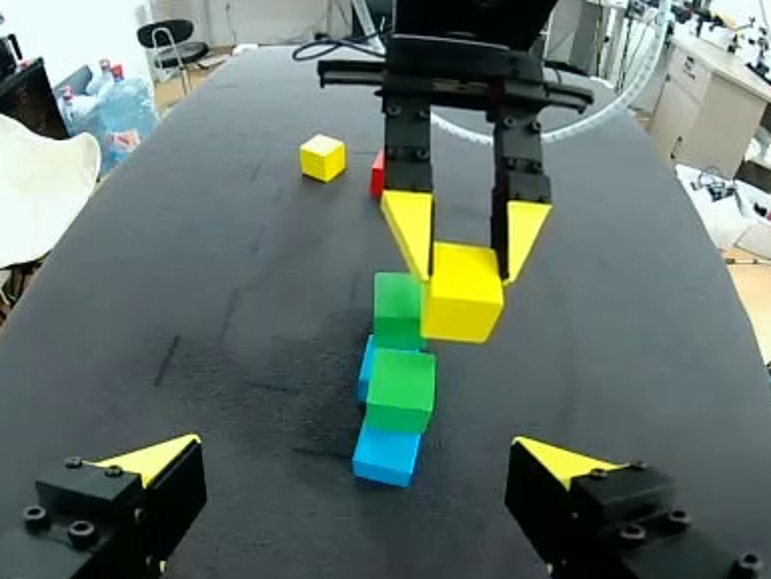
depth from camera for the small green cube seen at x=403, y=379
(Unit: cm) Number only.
19.4

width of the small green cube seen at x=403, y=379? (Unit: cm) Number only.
3.1

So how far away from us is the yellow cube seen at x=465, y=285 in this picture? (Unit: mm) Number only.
171

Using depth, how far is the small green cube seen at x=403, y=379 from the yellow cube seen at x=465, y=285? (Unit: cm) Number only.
5.5

